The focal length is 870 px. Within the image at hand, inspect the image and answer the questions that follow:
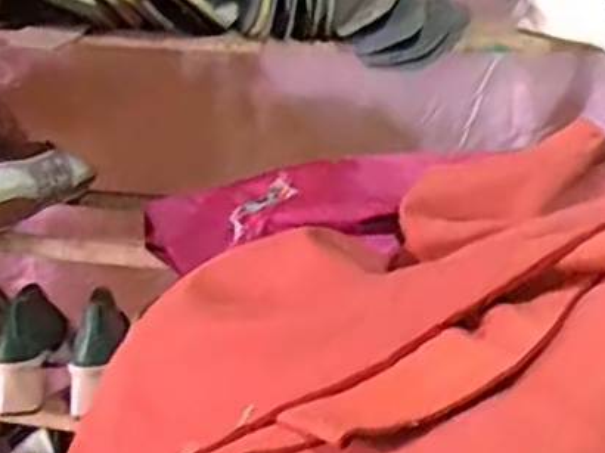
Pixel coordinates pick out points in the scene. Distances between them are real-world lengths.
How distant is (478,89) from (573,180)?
0.696 m

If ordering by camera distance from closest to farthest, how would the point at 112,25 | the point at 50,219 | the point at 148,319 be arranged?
1. the point at 148,319
2. the point at 112,25
3. the point at 50,219

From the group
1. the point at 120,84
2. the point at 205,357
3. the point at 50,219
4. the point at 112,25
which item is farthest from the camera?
the point at 120,84

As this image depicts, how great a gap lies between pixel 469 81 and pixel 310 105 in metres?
0.246

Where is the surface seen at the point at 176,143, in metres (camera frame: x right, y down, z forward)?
(-0.214, -0.140, 1.472)

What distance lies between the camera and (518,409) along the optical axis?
1.564 ft

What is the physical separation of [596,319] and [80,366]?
25.44 inches

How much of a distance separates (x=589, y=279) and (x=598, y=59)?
2.599ft

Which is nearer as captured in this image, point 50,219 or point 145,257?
point 145,257

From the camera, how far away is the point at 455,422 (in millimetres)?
483

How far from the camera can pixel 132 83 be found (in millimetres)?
1237

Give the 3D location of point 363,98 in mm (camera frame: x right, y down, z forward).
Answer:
(93, -195, 1311)

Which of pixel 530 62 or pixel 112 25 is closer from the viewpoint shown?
pixel 112 25

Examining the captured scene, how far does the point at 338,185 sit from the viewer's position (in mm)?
743

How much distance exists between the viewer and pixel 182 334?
649 mm

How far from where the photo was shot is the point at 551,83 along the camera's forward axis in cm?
122.5

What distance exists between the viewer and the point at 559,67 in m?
1.214

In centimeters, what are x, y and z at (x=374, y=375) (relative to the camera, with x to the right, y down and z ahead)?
(4.3, 8.9, 52.1)

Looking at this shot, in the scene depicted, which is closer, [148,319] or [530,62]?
[148,319]

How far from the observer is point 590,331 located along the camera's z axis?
483 millimetres

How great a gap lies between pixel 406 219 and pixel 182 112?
813mm

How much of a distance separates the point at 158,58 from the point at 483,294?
2.497ft

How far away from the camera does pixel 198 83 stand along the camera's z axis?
1.269 m
